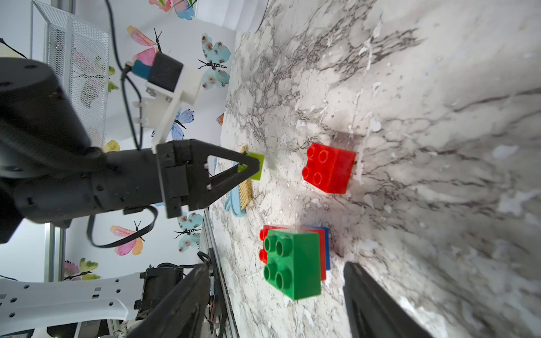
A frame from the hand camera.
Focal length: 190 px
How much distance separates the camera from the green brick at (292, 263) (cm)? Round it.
Roughly 11 cm.

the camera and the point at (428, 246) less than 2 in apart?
no

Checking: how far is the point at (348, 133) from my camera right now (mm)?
Roughly 151 mm.

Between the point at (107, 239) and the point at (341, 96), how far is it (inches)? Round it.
31 in

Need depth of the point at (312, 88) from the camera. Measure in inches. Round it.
Somewhere near 8 in.

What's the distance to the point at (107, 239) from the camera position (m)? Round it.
The camera is 0.60 m from the point at (107, 239).

